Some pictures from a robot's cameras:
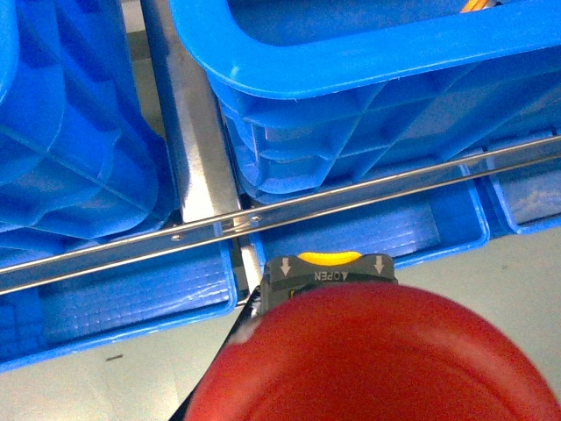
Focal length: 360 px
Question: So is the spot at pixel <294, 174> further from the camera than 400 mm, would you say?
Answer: No.

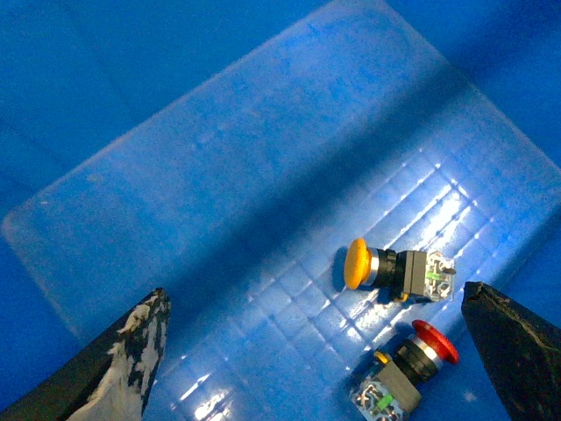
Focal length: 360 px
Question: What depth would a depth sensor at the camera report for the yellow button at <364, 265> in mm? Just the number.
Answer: 248

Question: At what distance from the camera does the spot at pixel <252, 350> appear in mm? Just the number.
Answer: 252

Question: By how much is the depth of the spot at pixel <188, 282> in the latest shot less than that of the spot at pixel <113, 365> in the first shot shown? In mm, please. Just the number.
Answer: 624

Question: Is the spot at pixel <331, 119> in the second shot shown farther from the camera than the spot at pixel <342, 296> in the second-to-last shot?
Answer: Yes.

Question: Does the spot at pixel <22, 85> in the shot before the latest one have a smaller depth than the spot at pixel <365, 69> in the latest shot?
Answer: Yes.

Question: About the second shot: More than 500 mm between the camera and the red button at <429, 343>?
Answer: No.

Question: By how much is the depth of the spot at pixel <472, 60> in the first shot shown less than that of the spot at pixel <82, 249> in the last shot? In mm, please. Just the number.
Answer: 160

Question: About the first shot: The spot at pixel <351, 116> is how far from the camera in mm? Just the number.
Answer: 132

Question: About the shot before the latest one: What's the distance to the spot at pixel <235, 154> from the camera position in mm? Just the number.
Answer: 227

